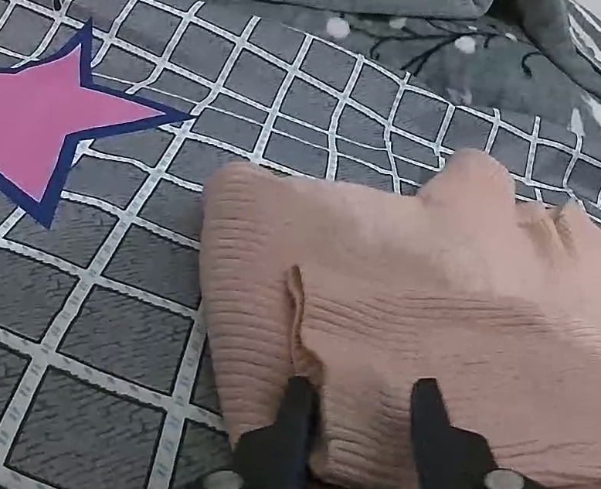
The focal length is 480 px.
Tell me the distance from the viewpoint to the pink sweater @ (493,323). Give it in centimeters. About 14.9 centimeters.
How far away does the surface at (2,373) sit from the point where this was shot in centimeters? About 11.2 centimeters.
